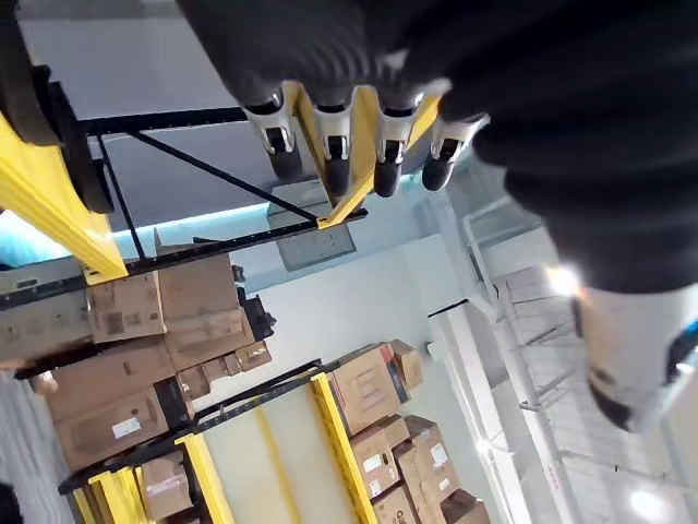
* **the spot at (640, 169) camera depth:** 7.9 centimeters.
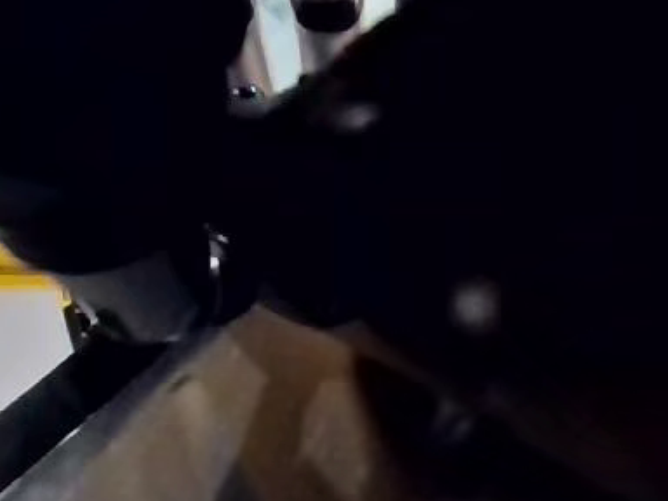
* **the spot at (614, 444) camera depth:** 7.4 centimeters.
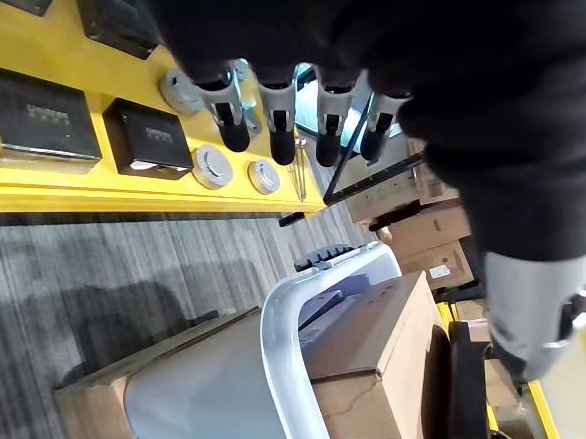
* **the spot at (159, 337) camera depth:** 56.9 centimeters.
